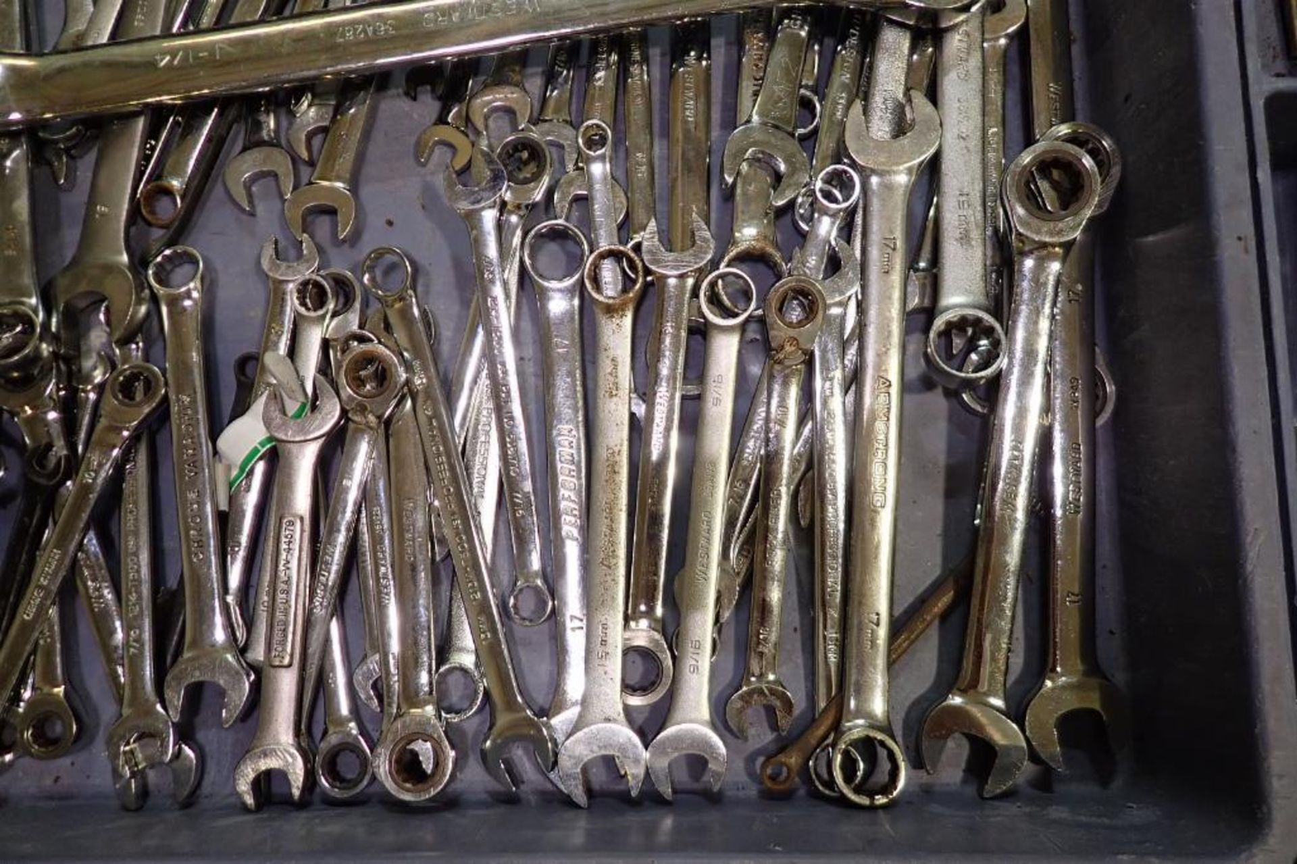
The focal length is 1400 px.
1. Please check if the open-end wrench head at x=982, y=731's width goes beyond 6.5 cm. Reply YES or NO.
NO
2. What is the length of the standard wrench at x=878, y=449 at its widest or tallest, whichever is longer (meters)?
I'd say 0.242 m.
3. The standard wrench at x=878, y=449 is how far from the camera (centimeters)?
Around 47.3 cm.
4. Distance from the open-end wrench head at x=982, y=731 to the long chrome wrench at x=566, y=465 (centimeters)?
Close to 16.7 cm.
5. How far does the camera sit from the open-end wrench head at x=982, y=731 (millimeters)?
464 mm or so.
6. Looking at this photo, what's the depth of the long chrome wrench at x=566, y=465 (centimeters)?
Its depth is about 49.0 cm.
